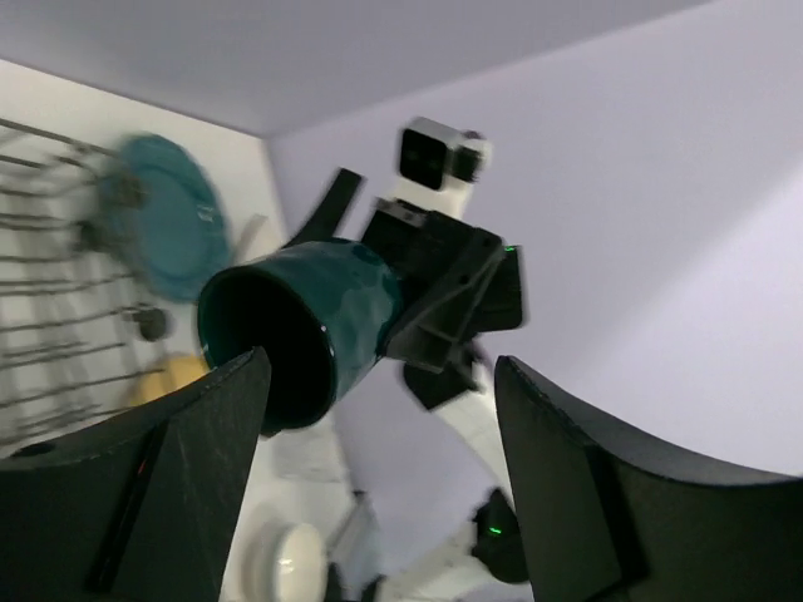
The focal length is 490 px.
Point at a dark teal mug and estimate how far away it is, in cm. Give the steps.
Position in the image: (319, 304)
Endpoints: (254, 261), (354, 384)
Apparent size = √((354 − 254)² + (384 − 261)²) = 159 px
True size ≈ 7.6 cm
Depth = focal length × true size / apparent size = 490 × 7.6 / 159 = 23.4 cm
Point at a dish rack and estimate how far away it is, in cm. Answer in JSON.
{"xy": [84, 329], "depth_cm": 45.6}
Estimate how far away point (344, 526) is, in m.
0.882
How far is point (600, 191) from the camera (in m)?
0.802
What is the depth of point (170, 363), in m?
0.546
